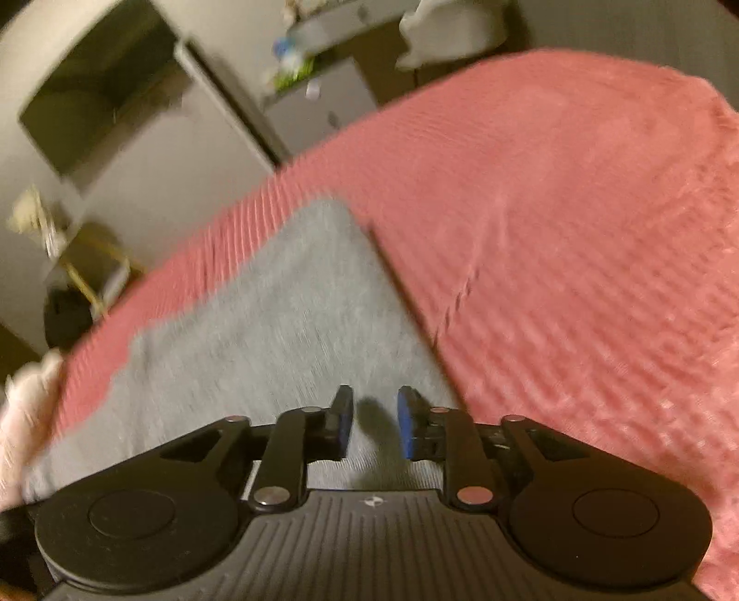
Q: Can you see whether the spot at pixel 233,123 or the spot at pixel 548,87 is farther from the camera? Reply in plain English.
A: That's the spot at pixel 233,123.
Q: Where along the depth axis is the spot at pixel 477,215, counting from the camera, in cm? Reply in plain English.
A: Depth: 28.5 cm.
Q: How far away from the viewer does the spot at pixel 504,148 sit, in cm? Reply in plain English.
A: The camera is 32.4 cm from the spot at pixel 504,148.
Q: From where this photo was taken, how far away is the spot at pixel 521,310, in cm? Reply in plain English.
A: 22.1 cm, roughly.
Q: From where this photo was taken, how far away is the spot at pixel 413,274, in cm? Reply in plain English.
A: The spot at pixel 413,274 sits about 27.7 cm away.
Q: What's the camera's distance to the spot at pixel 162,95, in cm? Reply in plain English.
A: Roughly 127.6 cm from the viewpoint.
